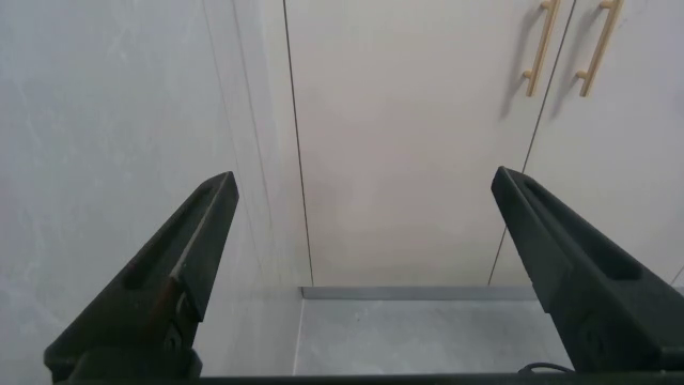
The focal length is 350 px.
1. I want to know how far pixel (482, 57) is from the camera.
About 51.1 centimetres
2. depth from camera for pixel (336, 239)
About 71.1 centimetres
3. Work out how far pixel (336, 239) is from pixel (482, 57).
About 41.6 centimetres
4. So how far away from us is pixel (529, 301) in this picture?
About 88.1 centimetres
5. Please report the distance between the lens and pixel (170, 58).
About 24.6 centimetres
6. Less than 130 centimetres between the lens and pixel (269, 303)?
Yes
